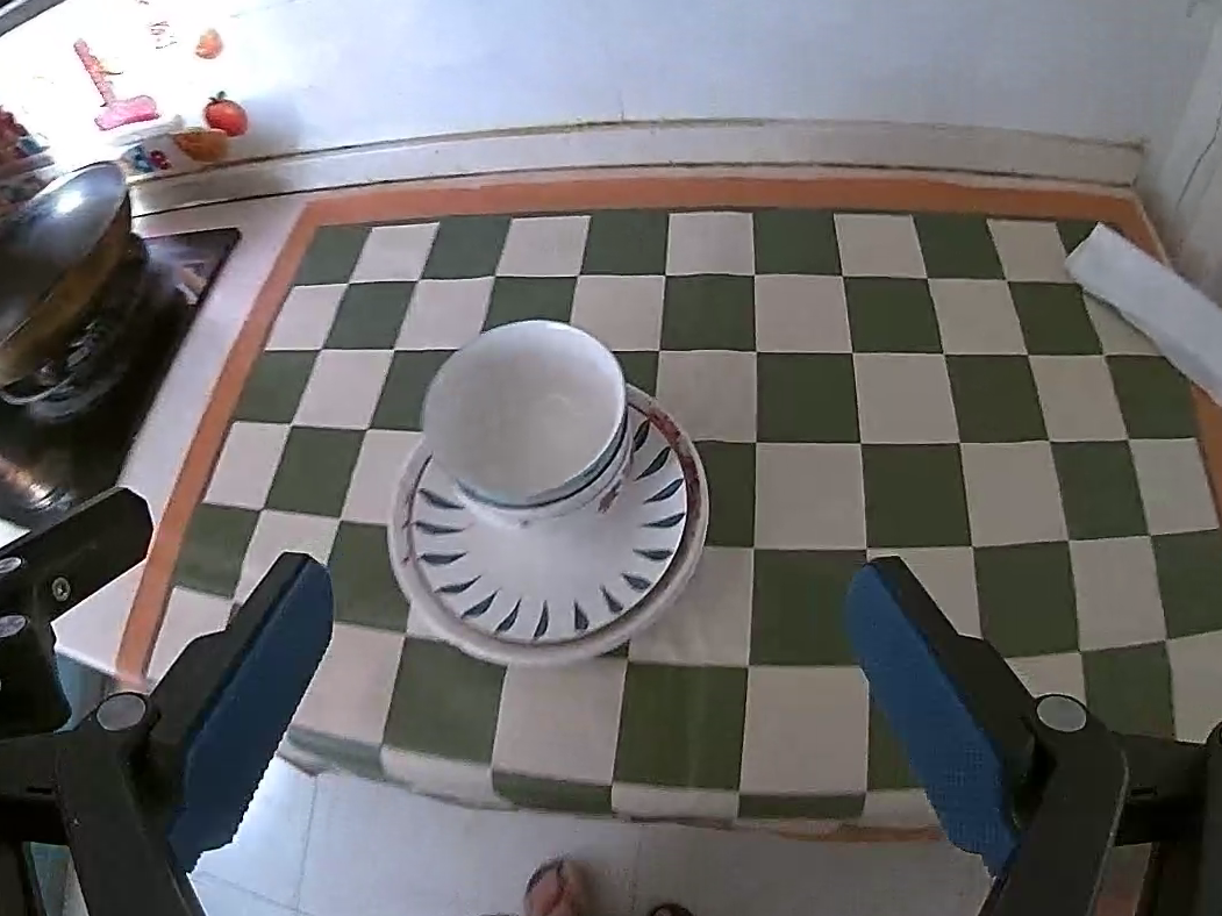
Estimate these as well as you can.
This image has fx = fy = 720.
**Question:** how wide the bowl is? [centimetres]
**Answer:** 11.3 cm

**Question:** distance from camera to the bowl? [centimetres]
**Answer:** 40.6 cm

